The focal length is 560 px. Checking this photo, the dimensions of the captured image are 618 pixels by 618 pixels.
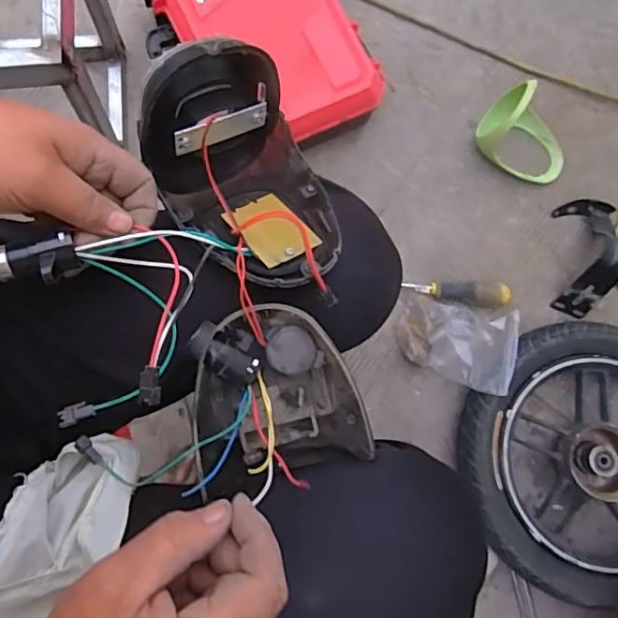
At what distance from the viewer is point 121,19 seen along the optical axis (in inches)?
35.32

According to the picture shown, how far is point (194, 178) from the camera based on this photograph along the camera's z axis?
1.277ft

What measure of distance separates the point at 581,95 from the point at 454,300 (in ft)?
1.374

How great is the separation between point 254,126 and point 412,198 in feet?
1.849

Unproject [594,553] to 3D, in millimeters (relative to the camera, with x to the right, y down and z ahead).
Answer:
(369, 316, 794)

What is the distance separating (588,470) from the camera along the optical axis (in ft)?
2.650

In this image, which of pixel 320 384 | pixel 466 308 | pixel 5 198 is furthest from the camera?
pixel 466 308

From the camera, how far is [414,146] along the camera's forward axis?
0.884m

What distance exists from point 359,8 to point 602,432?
75.0 centimetres

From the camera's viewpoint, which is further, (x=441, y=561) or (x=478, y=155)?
(x=478, y=155)

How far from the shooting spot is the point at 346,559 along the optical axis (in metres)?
0.334

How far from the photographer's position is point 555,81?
924mm

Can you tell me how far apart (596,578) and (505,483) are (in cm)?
15.3

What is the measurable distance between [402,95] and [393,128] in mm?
88

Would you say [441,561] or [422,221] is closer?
[441,561]

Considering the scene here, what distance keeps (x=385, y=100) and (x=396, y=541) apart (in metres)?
0.757

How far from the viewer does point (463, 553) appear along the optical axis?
354mm

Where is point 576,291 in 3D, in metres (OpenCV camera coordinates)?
(0.385, -0.029, 0.851)

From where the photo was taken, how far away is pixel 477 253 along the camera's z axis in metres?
0.892

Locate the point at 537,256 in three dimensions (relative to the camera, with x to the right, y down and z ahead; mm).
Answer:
(348, -85, 887)

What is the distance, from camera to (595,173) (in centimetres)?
91.1

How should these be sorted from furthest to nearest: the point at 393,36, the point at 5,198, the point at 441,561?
the point at 393,36, the point at 441,561, the point at 5,198

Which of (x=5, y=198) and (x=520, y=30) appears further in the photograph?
(x=520, y=30)
